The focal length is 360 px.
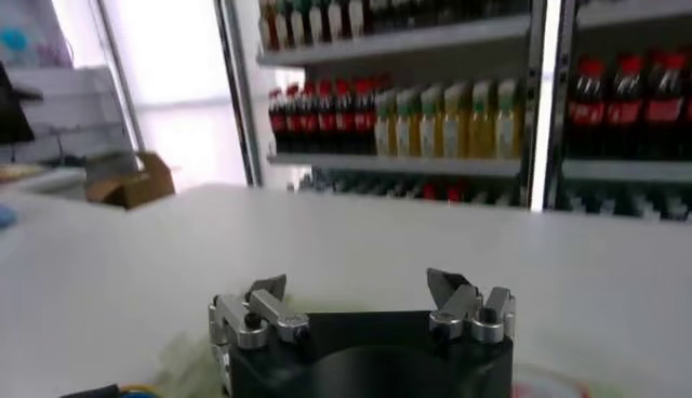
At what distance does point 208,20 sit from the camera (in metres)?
2.107

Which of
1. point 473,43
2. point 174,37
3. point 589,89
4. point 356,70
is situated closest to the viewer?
point 589,89

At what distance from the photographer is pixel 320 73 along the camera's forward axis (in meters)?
1.181

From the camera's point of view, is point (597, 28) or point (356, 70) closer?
point (597, 28)

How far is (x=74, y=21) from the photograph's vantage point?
258.0 centimetres

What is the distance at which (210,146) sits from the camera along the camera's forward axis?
2.540m

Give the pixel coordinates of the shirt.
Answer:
(189, 361)

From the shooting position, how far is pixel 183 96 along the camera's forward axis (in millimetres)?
2465

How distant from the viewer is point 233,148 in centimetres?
244.9

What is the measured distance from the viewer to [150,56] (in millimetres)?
2452

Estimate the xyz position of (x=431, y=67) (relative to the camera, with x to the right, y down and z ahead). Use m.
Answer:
(0.233, -0.386, 1.019)

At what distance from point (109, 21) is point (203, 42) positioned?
35.23 inches

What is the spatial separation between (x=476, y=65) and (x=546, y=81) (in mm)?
221

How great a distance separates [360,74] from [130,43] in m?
2.214

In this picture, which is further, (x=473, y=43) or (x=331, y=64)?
(x=331, y=64)

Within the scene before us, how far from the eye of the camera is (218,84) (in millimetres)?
2273

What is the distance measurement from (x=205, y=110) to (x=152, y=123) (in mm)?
609

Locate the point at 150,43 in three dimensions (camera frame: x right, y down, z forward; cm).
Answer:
(-134.7, -107.6, 240.4)
